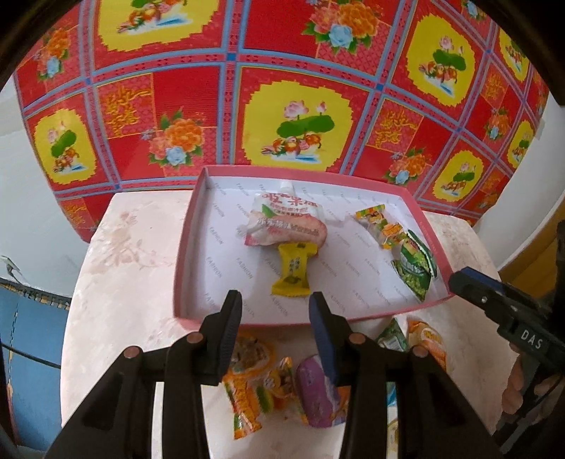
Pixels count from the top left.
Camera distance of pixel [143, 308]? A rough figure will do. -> 6 inches
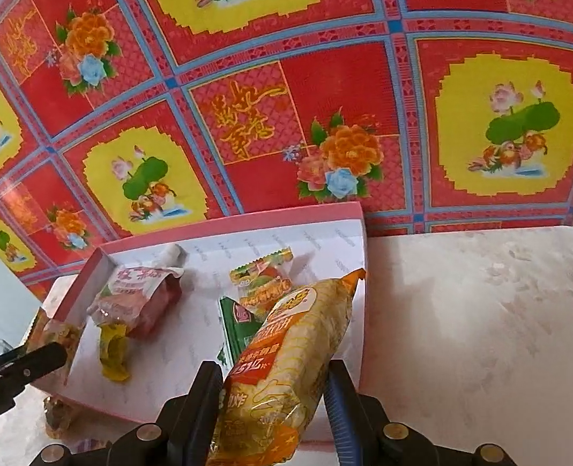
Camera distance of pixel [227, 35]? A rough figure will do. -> 7 inches
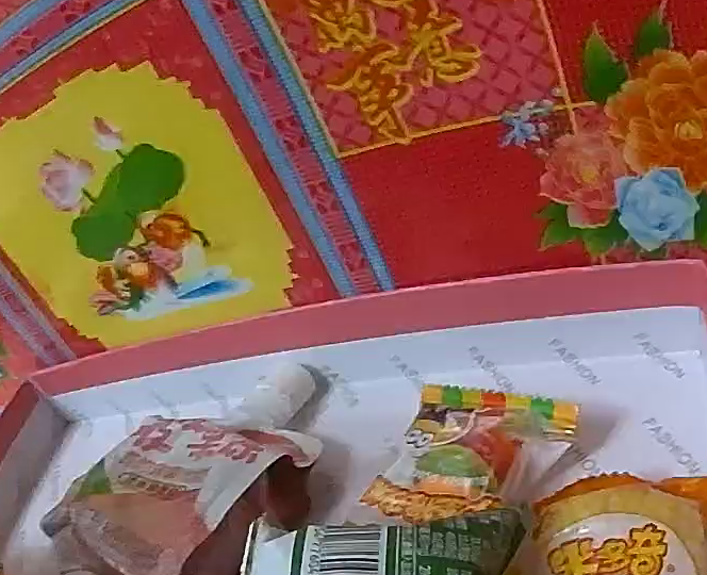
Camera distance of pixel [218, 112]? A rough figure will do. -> 7 inches
